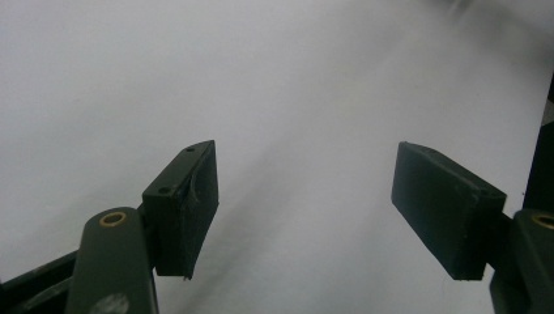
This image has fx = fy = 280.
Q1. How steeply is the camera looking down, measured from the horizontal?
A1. 60°.

